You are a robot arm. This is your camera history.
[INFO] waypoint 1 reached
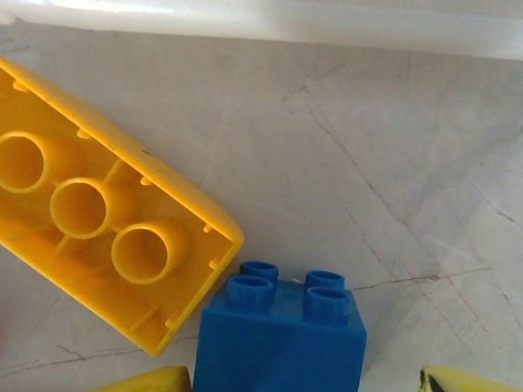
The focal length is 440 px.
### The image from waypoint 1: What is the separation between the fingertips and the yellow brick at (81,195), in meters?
Roughly 0.063 m.

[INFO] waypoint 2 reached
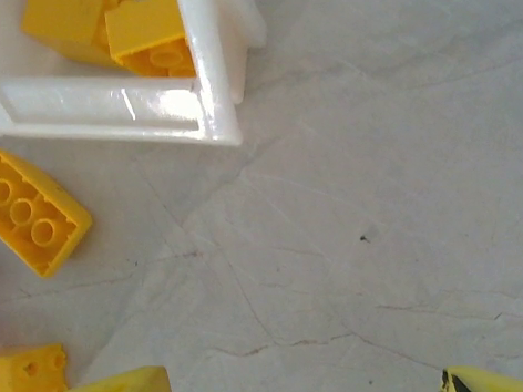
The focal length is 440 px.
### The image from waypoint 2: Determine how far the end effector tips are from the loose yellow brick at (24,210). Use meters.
Roughly 0.181 m.

